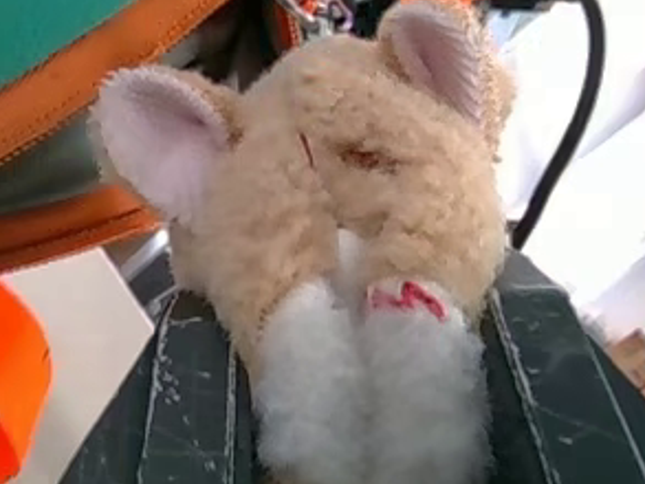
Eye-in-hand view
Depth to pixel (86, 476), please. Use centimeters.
Roughly 6.2 cm.
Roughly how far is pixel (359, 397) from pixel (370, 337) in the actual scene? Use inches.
Roughly 0.2 in.
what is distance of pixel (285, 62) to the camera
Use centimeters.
Roughly 8.8 cm.
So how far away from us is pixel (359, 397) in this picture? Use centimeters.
Roughly 6.8 cm.
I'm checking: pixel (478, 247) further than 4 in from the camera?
No.
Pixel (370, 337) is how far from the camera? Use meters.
Roughly 0.069 m.
